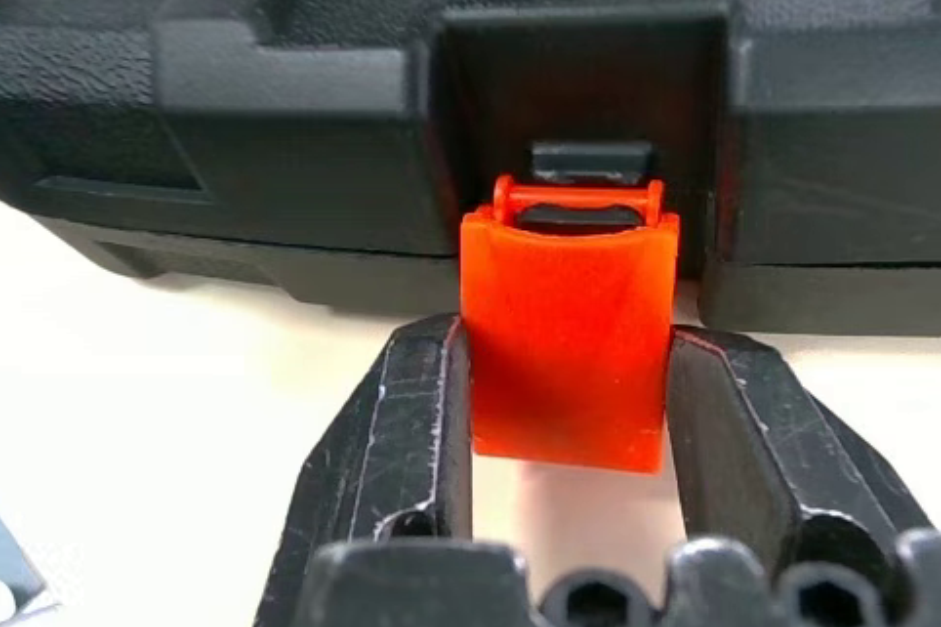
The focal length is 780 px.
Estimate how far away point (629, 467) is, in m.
0.112
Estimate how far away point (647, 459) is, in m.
0.111
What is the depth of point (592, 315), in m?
0.101
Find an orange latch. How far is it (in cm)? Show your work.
Position in the image: (567, 313)
Opposite edges: (561, 461), (571, 187)
Span in pixels = sqrt((571 - 561)^2 + (461 - 187)^2) = 274 px
Real span ≈ 3.9 cm
Distance from the camera = focal length * real span / span in pixels = 780 * 3.9 / 274 = 11.1 cm
